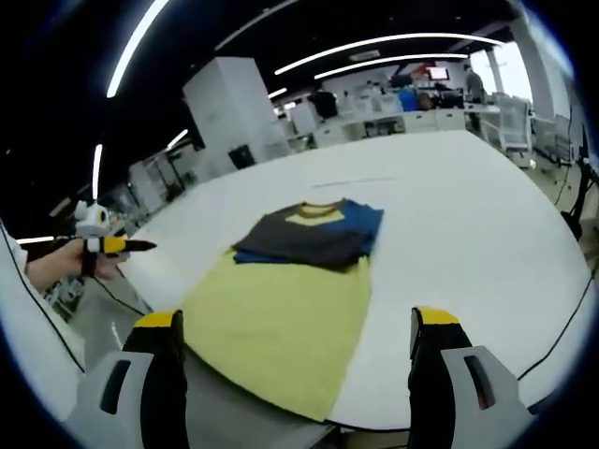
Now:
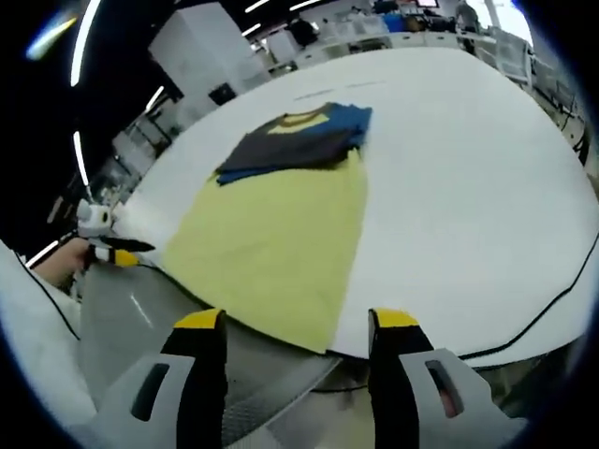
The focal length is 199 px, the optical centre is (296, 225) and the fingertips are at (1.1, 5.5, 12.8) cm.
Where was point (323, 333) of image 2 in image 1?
[322, 406]
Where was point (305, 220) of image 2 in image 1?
[314, 317]
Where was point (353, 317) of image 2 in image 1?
[350, 394]
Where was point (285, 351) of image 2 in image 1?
[285, 418]
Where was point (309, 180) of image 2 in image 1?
[320, 279]
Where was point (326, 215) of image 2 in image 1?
[333, 315]
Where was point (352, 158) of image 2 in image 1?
[362, 264]
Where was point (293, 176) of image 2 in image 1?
[306, 272]
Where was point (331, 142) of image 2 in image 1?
[344, 246]
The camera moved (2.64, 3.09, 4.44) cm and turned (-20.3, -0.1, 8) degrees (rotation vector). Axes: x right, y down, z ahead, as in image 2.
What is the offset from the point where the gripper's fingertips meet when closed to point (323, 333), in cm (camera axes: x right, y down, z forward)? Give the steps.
Match in image 1: (322, 406)
Lens distortion: too large to triangulate
Depth ≈ 14.9 cm
Right of the camera ≈ 2.3 cm
Down from the camera ≈ 9.1 cm
Offset = (right, down, depth) − fingertips = (2.3, 9.1, 14.9) − (1.1, 5.5, 12.8) = (1.2, 3.6, 2.1) cm
If I closed now, would that point be between the fingertips? no
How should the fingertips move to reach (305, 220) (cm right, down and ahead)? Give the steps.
Match in image 1: (314, 317)
Lens distortion: too large to triangulate
Depth ≈ 22.8 cm
Right of the camera = (x − centre x) × depth ÷ focal length = (305 − 296) × 22.8 ÷ 199 = 1.0 cm
Down from the camera = (y − centre y) × depth ÷ focal length = (220 − 225) × 22.8 ÷ 199 = -0.6 cm
Offset = (right, down, depth) − fingertips = (1.0, -0.6, 22.8) − (1.1, 5.5, 12.8) = (-0.1, -6.1, 10.0) cm
If I closed now, would that point be between the fingertips? no
